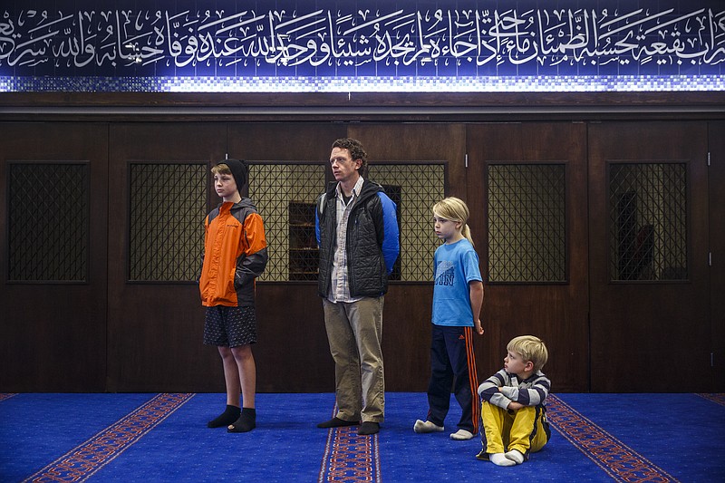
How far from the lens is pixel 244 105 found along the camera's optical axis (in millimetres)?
4934

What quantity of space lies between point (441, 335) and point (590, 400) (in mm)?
1586

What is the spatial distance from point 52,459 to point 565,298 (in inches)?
131

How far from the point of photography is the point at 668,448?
3.42m

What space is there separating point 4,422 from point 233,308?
1.44m

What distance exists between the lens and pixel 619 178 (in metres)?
5.05

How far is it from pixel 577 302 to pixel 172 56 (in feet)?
10.7

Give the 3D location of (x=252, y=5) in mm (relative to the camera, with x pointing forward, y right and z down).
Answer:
(5145, -774, -1657)

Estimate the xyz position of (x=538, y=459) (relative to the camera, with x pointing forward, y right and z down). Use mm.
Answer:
(3205, 772, 957)

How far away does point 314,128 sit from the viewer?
5.02 m

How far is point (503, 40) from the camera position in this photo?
511cm

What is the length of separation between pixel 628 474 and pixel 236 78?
3541 mm

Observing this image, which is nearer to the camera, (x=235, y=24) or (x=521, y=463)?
(x=521, y=463)

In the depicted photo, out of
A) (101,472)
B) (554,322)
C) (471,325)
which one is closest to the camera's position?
(101,472)

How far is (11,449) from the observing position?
132 inches

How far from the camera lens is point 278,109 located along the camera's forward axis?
497 centimetres

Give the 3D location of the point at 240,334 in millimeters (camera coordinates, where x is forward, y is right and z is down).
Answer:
(3725, -621, 475)

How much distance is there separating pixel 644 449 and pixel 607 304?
1.72 metres

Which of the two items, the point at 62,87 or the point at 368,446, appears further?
the point at 62,87

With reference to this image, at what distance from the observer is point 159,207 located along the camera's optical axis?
16.6ft

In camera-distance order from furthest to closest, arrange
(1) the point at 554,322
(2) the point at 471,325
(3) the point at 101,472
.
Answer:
1. (1) the point at 554,322
2. (2) the point at 471,325
3. (3) the point at 101,472

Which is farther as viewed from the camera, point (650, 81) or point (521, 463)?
point (650, 81)

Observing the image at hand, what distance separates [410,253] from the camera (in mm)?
5059
